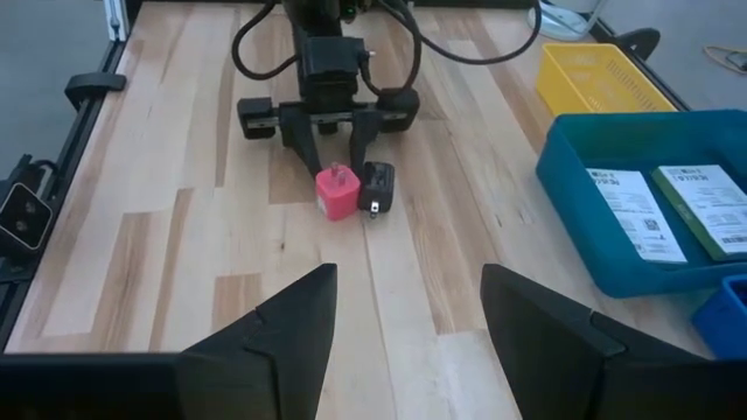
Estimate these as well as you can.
> From the wrist camera view, how far is the teal bin @ [628, 141] from the fingertips in cm? Return JSON.
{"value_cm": 44.3}
